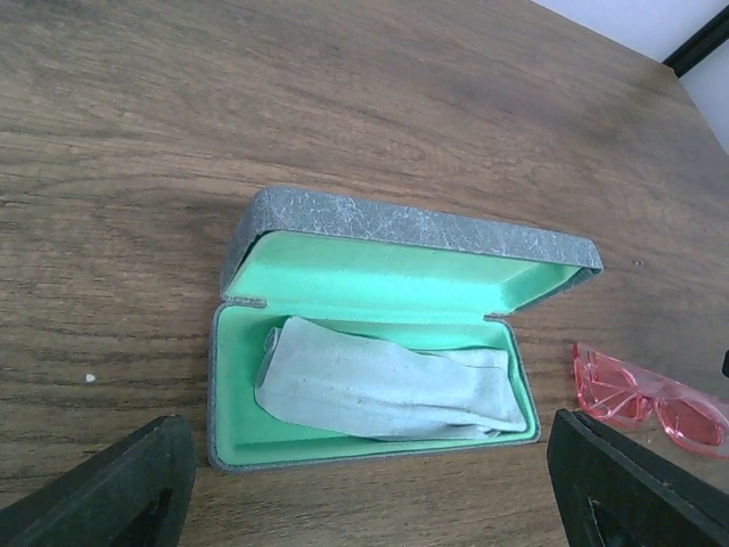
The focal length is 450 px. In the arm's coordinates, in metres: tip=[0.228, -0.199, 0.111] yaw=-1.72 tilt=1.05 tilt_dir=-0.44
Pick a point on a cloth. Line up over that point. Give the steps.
Cloth: at (355, 386)
Spot straight below the gripper: (256, 489)
Offset right in the picture ≈ 0.038 m
Offset up in the picture ≈ 0.043 m
Picture right, in the arm's axes = (cos(yaw), sin(yaw)) = (cos(-1.72), sin(-1.72)) = (-0.149, -0.989)
Picture up, in the arm's axes = (-sin(yaw), cos(yaw)) = (0.989, -0.149)
Move = offset right × picture right + offset up × picture up = 0.038 × (-0.149, -0.989) + 0.043 × (0.989, -0.149) = (0.037, -0.044) m
Goal = tip + move = (0.228, -0.199) + (0.037, -0.044) = (0.265, -0.243) m
Length of the move = √(0.037² + (-0.044)²) = 0.057 m
Lined up before moving (within 0.02 m)? 0.057 ≥ 0.02, so no
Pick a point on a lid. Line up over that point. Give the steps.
Lid: at (308, 247)
Spot straight below the gripper: (256, 489)
Offset right in the picture ≈ -0.001 m
Offset up in the picture ≈ 0.083 m
Picture right, in the arm's axes = (cos(yaw), sin(yaw)) = (cos(-1.72), sin(-1.72)) = (-0.149, -0.989)
Picture up, in the arm's axes = (-sin(yaw), cos(yaw)) = (0.989, -0.149)
Move = offset right × picture right + offset up × picture up = -0.001 × (-0.149, -0.989) + 0.083 × (0.989, -0.149) = (0.082, -0.011) m
Goal = tip + move = (0.228, -0.199) + (0.082, -0.011) = (0.310, -0.210) m
Length of the move = √(0.082² + (-0.011)²) = 0.083 m
Lined up before moving (within 0.02 m)? 0.083 ≥ 0.02, so no
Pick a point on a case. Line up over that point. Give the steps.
Case: at (408, 276)
Spot straight below the gripper: (256, 489)
Offset right in the picture ≈ 0.056 m
Offset up in the picture ≈ 0.095 m
Picture right, in the arm's axes = (cos(yaw), sin(yaw)) = (cos(-1.72), sin(-1.72)) = (-0.149, -0.989)
Picture up, in the arm's axes = (-sin(yaw), cos(yaw)) = (0.989, -0.149)
Move = offset right × picture right + offset up × picture up = 0.056 × (-0.149, -0.989) + 0.095 × (0.989, -0.149) = (0.086, -0.070) m
Goal = tip + move = (0.228, -0.199) + (0.086, -0.070) = (0.314, -0.269) m
Length of the move = √(0.086² + (-0.070)²) = 0.111 m
Lined up before moving (within 0.02 m)? 0.111 ≥ 0.02, so no
